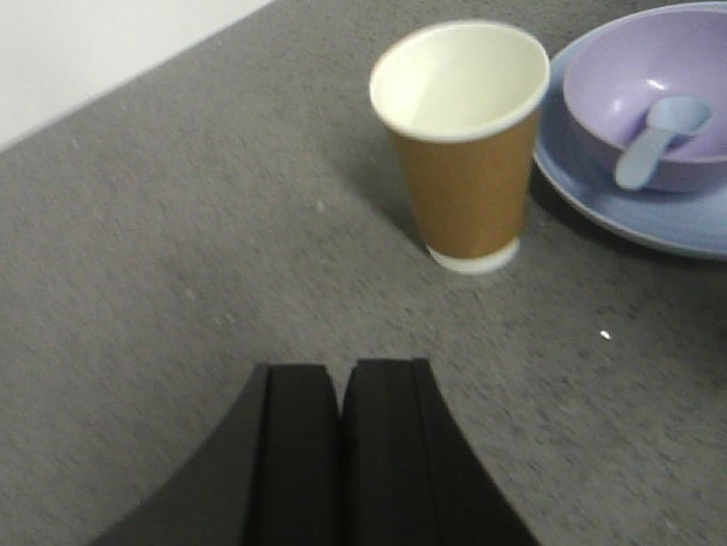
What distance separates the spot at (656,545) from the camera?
31.3 cm
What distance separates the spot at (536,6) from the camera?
57.4 cm
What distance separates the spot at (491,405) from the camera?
36.6 cm
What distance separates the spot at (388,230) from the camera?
45.5 cm
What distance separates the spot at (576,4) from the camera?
56.4 cm
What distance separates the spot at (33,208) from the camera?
53.9 cm
